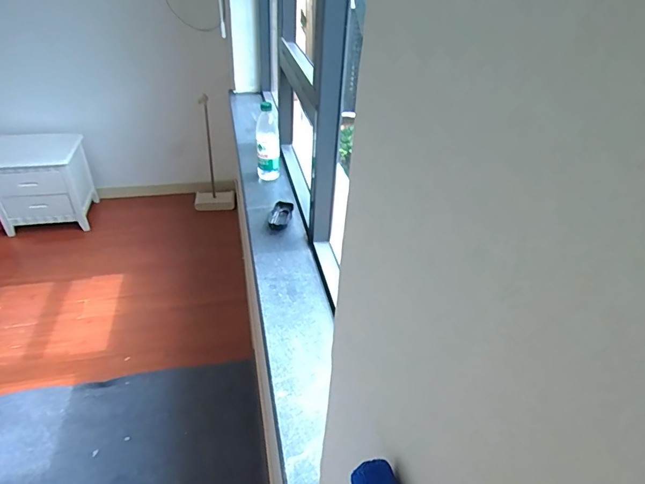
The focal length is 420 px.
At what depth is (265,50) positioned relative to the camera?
199.5 cm

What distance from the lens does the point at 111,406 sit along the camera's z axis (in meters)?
1.65

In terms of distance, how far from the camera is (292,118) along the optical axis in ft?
4.88

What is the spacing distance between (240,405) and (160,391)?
13.60 inches

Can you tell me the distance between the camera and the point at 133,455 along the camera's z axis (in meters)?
1.52

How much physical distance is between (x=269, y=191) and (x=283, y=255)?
1.130 ft

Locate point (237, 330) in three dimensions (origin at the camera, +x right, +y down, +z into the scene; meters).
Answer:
(-0.407, 0.425, 2.024)

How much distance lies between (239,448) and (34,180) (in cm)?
182.2

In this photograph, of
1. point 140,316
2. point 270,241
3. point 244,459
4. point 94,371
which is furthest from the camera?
point 140,316

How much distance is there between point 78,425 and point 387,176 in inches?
67.25

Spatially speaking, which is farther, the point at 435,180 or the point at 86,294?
the point at 86,294

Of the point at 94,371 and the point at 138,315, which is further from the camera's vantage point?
the point at 138,315

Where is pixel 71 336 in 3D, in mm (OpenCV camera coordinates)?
(-1155, 435, 1945)

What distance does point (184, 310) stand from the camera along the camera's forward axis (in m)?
2.14

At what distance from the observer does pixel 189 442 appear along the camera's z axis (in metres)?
1.57

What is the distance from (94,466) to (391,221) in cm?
160.7

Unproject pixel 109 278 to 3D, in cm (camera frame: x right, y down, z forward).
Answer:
(-113.1, 19.5, 225.0)

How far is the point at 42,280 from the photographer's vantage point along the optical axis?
224.7 cm

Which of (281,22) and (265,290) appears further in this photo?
(281,22)

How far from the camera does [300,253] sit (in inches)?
40.54

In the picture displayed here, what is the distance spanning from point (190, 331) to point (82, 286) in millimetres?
662

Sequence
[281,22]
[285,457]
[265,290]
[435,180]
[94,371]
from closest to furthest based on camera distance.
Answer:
[435,180] < [285,457] < [265,290] < [281,22] < [94,371]

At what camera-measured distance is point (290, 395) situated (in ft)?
2.33
